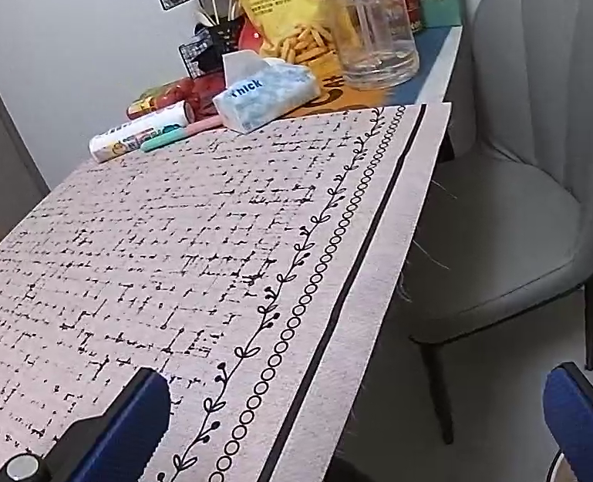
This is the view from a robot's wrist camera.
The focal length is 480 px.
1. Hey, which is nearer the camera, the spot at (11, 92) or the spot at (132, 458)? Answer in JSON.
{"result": "spot at (132, 458)"}
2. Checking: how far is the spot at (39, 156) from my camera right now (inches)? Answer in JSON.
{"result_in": 73.5}
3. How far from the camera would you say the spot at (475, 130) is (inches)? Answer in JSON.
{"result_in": 39.1}
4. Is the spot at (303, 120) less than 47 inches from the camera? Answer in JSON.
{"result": true}
